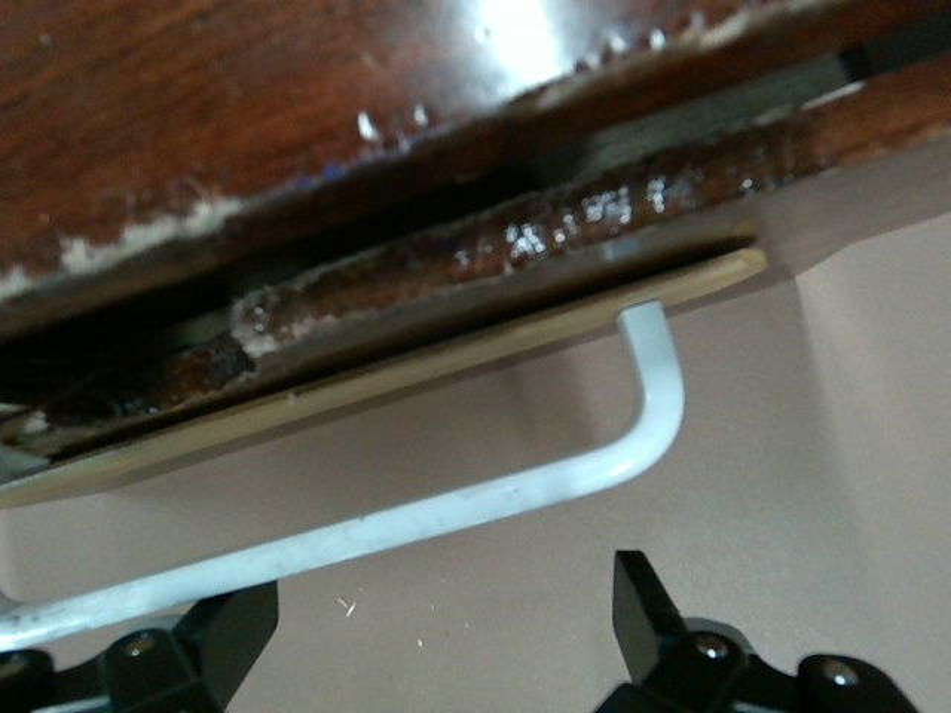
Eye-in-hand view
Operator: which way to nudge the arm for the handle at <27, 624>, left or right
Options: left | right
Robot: left
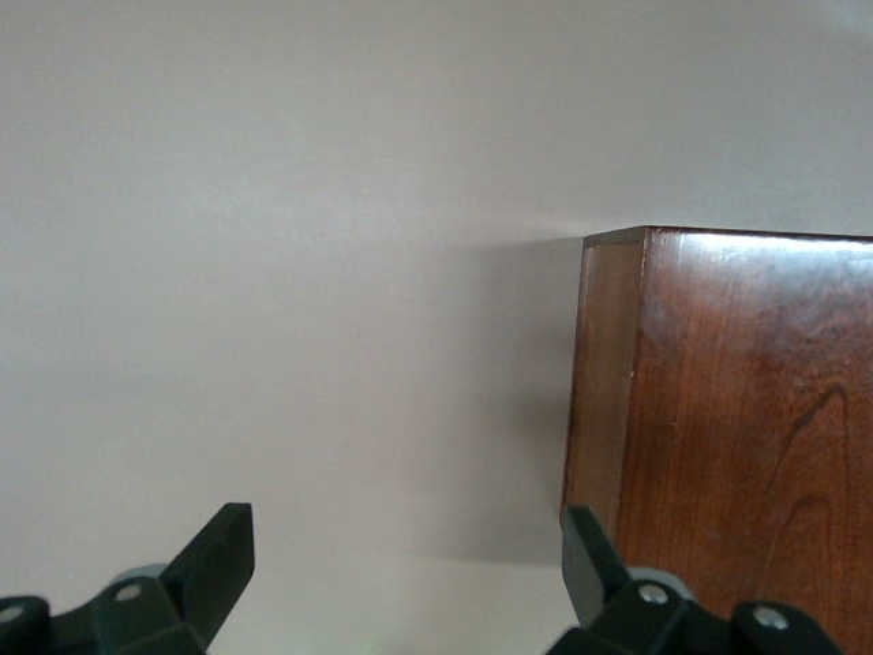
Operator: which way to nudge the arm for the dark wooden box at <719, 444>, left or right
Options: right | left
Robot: right
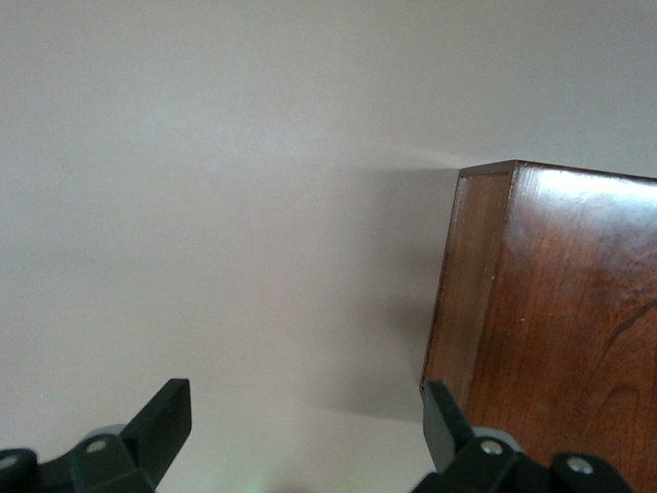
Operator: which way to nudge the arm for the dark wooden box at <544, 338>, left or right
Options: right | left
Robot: right
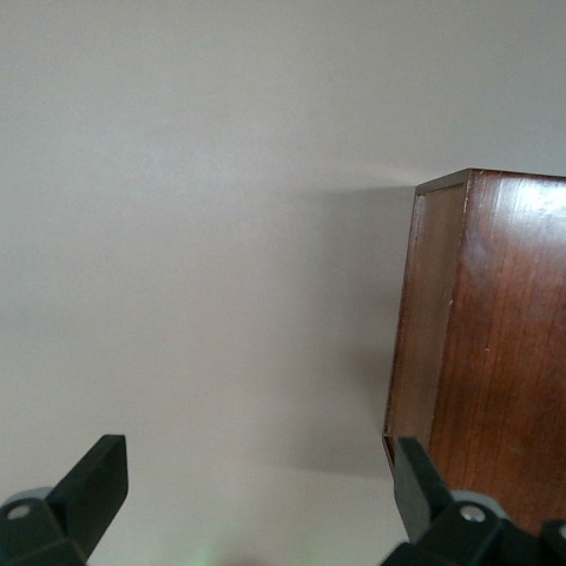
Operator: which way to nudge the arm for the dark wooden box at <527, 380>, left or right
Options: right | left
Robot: right
